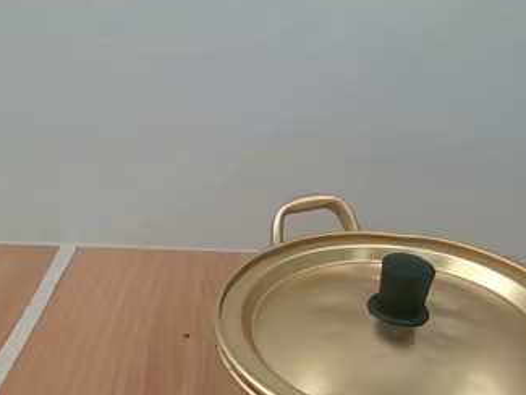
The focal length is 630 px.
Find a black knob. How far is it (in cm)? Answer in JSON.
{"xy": [408, 276], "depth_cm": 26.6}
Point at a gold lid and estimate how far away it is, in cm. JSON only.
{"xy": [505, 358], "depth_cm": 26.5}
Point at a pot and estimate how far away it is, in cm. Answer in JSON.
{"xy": [411, 369], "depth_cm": 25.4}
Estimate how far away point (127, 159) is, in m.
0.463
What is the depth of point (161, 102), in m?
0.440
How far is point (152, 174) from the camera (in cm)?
46.9
